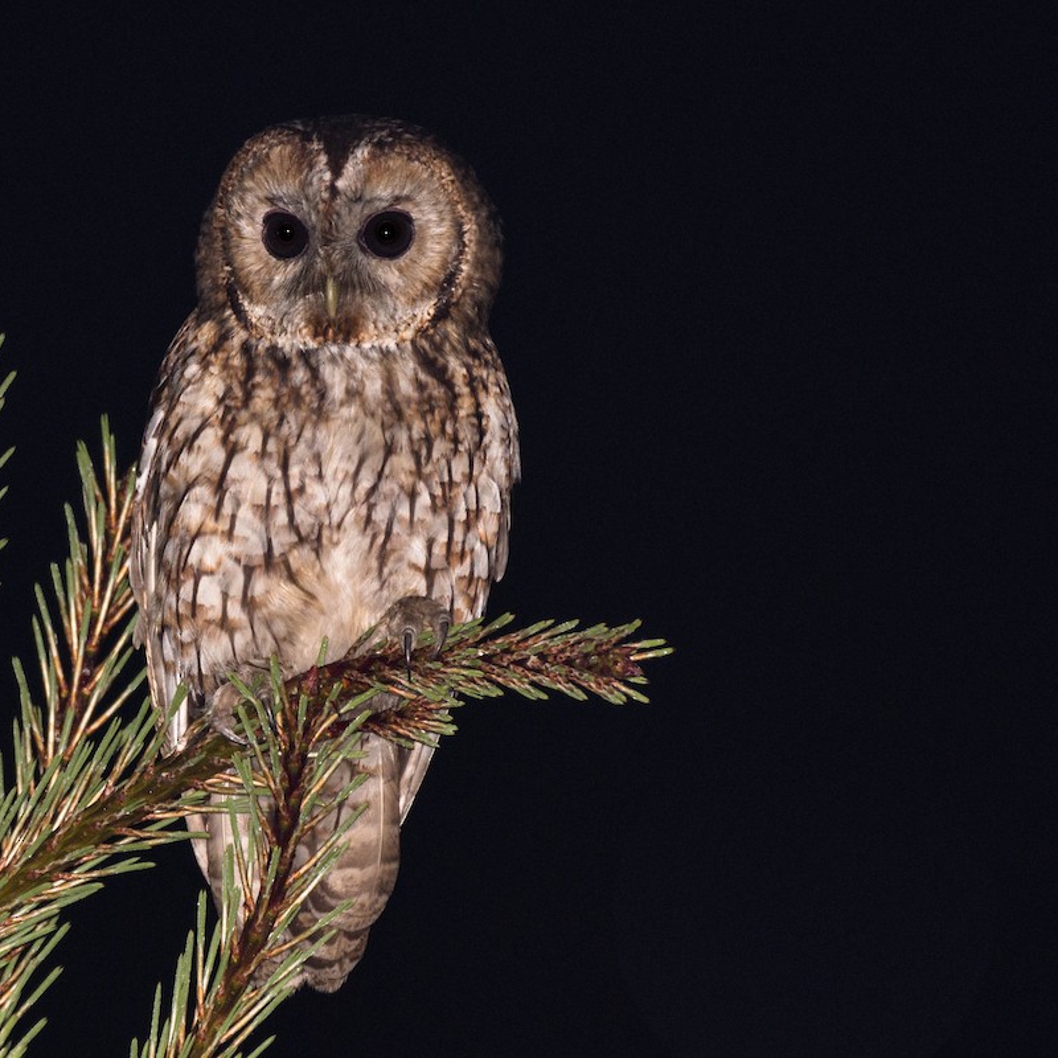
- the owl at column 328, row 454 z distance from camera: 89.1 cm.
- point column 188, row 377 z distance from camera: 92.2 cm.
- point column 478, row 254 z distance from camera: 93.6 cm.
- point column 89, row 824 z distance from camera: 62.9 cm.
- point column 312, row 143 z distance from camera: 88.2 cm.
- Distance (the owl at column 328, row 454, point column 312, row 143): 12.6 cm.
